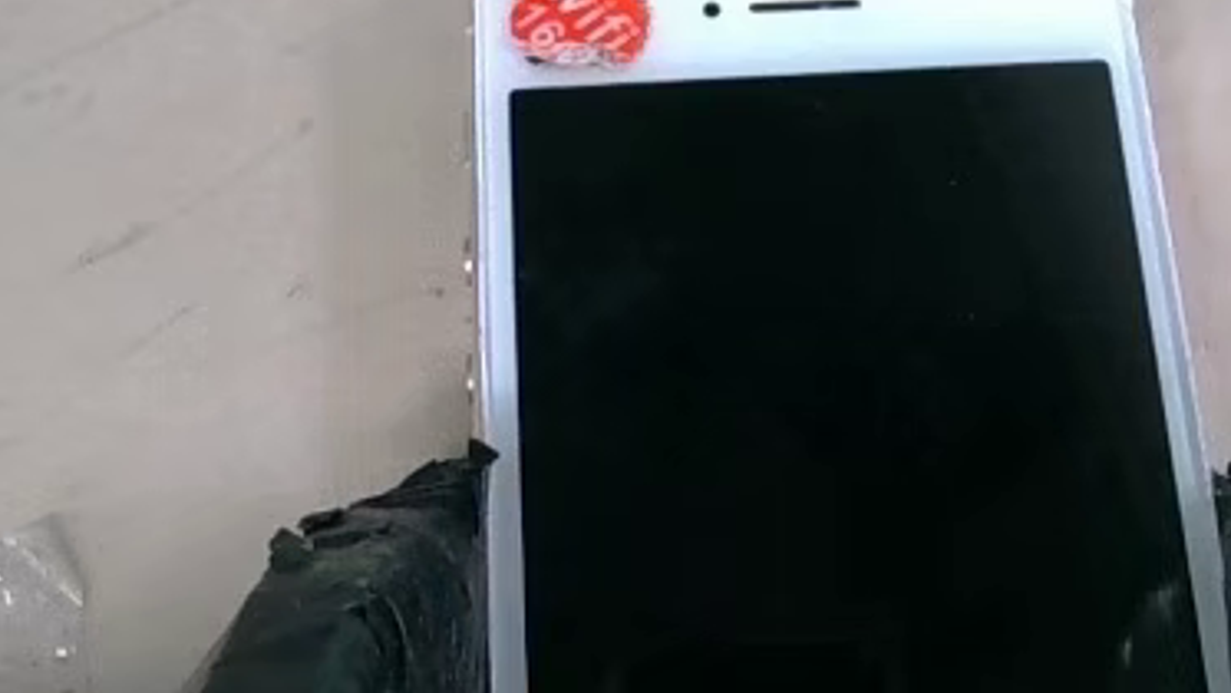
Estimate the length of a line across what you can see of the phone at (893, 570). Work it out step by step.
Actual size ≈ 5.5 cm
Opposite edges: (490, 585), (1219, 558)
Size in the image = √((1219 − 490)² + (585 − 558)²) = 729 px
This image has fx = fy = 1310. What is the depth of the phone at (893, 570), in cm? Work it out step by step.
Depth = focal length × actual size / size in the image = 1310 × 5.5 / 729 = 9.9 cm
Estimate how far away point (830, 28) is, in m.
0.11
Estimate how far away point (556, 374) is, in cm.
10.1
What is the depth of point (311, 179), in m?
0.12
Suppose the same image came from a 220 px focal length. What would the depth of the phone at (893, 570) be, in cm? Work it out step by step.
Depth = focal length × actual size / size in the image = 220 × 5.5 / 729 = 1.7 cm
